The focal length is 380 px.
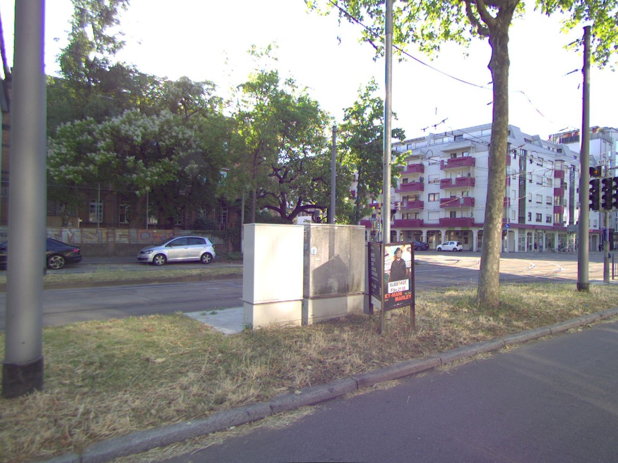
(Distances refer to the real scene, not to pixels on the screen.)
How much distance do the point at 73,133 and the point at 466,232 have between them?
5239 centimetres

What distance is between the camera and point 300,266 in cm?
593

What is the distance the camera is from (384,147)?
208 inches

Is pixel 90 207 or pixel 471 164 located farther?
pixel 471 164

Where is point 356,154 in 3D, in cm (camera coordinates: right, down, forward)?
(393, -598, 3085)

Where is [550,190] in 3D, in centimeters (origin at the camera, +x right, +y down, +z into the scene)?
(3917, -635, 5995)

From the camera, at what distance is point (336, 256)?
20.0ft

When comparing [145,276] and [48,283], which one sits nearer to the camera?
[48,283]

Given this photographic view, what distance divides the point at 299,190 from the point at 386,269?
101 feet

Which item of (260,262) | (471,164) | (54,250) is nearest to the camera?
(260,262)

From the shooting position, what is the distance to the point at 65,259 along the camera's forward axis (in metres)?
18.3

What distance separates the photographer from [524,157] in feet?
181

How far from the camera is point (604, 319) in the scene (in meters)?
6.65

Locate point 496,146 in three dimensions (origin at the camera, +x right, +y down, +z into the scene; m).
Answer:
(3.48, -1.51, 6.92)

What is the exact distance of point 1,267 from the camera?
3.12 meters

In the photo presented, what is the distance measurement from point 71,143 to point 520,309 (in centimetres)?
2355

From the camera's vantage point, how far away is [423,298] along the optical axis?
7.27 metres

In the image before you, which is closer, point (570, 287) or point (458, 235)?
point (570, 287)

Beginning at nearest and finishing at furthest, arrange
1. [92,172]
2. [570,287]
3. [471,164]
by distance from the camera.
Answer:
[570,287]
[92,172]
[471,164]

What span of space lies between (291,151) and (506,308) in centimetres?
2069

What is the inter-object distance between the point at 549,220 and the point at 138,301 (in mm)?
66916

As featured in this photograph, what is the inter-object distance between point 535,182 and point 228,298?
2408 inches

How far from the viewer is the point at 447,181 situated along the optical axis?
54.6 meters
